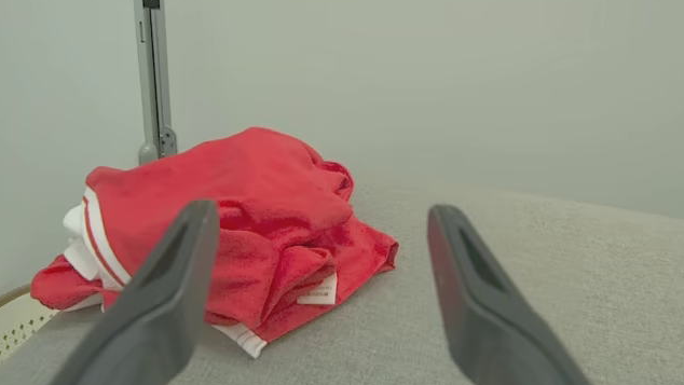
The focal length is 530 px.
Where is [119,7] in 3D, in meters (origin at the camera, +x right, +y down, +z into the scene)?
(-0.358, -0.300, 0.821)

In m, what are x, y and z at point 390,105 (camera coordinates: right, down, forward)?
(0.083, -0.153, 0.928)

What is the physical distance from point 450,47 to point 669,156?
1.234 feet

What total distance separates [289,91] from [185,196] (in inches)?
26.12

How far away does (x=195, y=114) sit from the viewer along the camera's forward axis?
3.424 ft

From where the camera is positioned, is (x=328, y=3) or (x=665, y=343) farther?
(x=328, y=3)

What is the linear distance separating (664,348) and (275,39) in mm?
776

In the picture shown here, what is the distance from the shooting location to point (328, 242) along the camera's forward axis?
392mm

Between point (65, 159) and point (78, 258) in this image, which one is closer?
point (78, 258)

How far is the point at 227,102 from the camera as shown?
1.013 m

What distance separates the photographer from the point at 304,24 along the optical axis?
3.002 feet

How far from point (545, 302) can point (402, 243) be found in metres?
0.117

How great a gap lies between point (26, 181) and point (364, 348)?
59.4cm

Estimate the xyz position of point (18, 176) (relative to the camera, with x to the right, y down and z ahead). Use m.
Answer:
(-0.440, -0.022, 0.684)

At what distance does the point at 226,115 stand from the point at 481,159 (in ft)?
1.601

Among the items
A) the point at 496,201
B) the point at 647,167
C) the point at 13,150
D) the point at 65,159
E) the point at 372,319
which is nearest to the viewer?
the point at 372,319

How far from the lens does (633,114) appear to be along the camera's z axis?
2.721 ft

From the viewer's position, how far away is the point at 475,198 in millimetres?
538

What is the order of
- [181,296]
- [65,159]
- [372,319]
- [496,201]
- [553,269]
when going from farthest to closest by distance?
[65,159], [496,201], [553,269], [372,319], [181,296]

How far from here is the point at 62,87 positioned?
2.397ft

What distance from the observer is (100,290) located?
33.5 centimetres

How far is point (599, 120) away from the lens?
2.776 feet

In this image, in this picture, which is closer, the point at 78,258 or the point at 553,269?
the point at 78,258
